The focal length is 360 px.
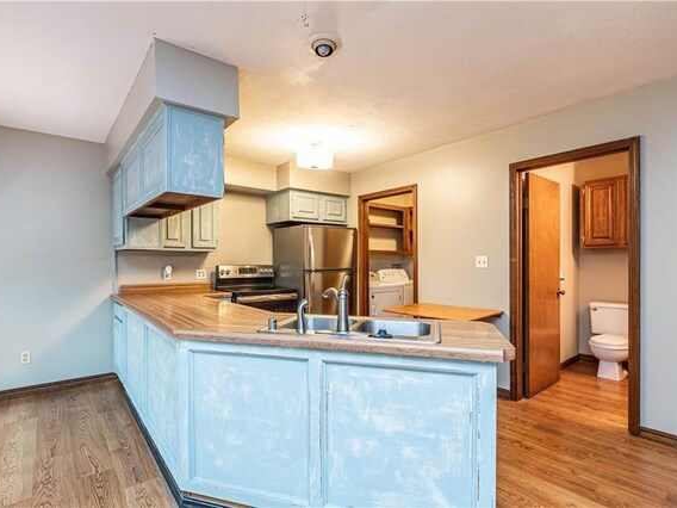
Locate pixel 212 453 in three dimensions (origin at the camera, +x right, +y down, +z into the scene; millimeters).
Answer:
(-596, 944, 1683)

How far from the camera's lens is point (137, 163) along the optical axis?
2.60 meters

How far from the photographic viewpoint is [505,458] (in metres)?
2.21

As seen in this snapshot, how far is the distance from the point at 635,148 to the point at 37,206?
482cm

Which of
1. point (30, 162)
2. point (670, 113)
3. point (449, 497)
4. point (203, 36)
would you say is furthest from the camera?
point (30, 162)

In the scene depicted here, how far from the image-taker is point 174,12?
5.46 feet

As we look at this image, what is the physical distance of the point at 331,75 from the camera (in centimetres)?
227

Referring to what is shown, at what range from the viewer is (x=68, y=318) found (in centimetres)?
330

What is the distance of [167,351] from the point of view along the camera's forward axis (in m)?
1.89

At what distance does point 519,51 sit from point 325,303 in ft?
10.1

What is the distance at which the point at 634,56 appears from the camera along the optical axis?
2142 mm

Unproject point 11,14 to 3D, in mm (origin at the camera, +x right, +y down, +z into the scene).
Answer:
(-1551, -1132, 1657)

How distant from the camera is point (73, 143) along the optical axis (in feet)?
11.0

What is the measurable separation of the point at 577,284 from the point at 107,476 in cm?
492

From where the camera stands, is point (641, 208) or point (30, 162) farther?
point (30, 162)

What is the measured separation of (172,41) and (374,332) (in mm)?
1888

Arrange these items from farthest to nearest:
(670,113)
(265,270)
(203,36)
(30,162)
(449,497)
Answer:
(265,270) > (30,162) > (670,113) > (203,36) > (449,497)

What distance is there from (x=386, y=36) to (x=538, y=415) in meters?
2.89

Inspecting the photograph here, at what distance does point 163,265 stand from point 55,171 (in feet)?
4.22

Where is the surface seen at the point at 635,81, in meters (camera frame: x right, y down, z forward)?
(1.97, -1.14, 2.45)

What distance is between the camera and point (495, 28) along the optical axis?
1.84m

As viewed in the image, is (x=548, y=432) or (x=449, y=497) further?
(x=548, y=432)

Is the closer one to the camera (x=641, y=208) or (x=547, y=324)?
(x=641, y=208)
